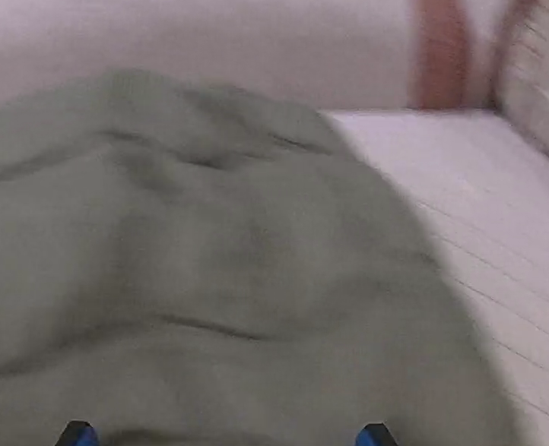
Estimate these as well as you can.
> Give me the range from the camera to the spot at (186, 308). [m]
0.140m.
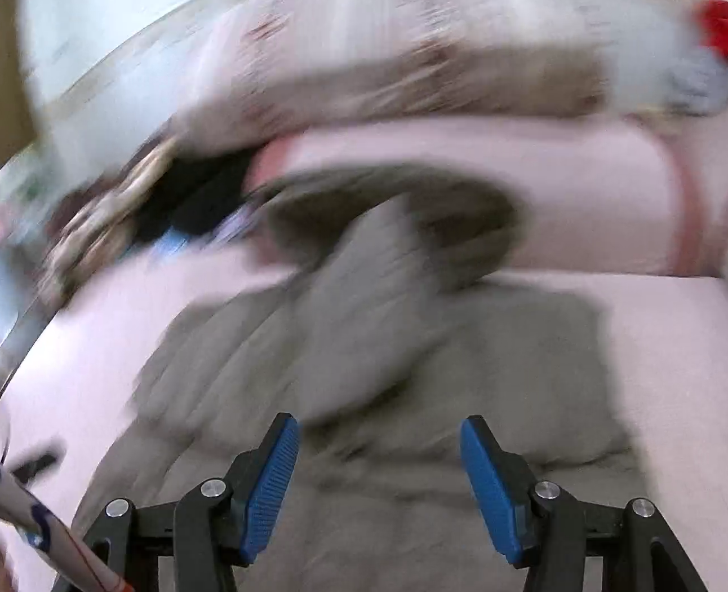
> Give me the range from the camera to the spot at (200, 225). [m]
0.615m.
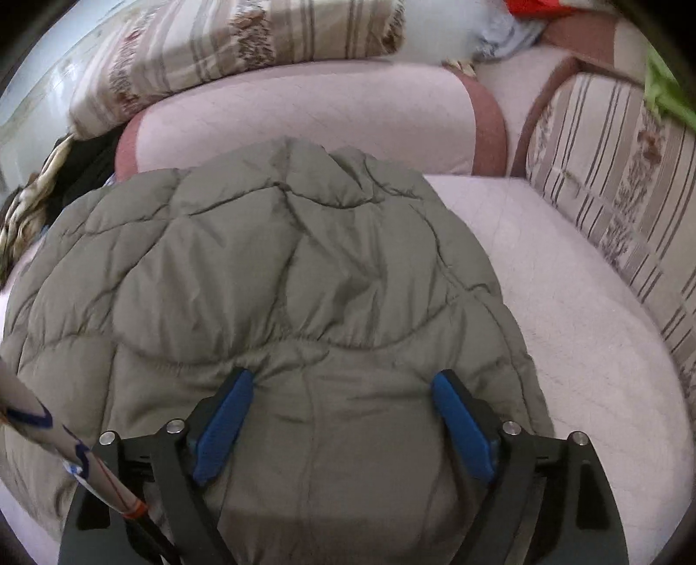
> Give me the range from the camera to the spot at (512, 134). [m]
0.400m.
